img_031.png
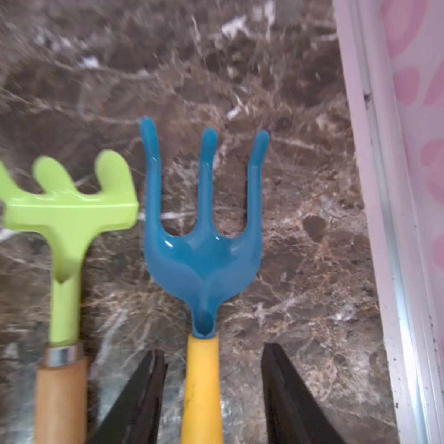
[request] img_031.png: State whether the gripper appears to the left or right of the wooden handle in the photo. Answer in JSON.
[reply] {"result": "right"}
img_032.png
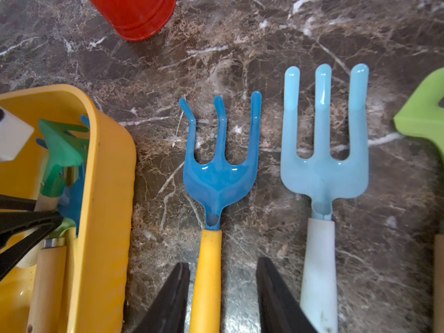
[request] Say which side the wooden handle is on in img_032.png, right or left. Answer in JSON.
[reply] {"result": "left"}
